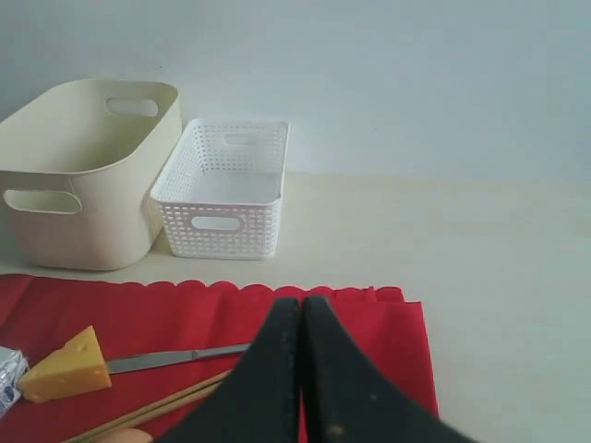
Q1. Give the 3D distance separating the knife at (176, 358) and the spot at pixel (494, 185). Use centimeters.
A1. 51.5 centimeters.

Q2. Give the 3D distance separating the spot at pixel (172, 110) and the spot at pixel (251, 111). Use centimeters.
A2. 12.5 centimeters.

Q3. Give the 3D distance separating the spot at pixel (171, 392) and the spot at pixel (144, 181). Use centimeters.
A3. 22.6 centimeters.

Q4. Give the 3D distance separating the spot at pixel (541, 252) and the spot at pixel (431, 127). Use centimeters.
A4. 22.0 centimeters.

